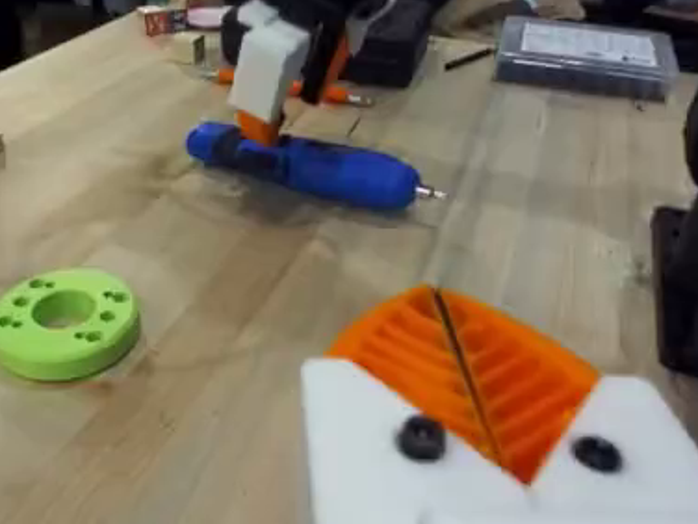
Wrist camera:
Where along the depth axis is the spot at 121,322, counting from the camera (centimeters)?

39.3 centimeters

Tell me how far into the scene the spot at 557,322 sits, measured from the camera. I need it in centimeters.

46.7 centimeters

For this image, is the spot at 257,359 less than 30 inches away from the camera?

Yep

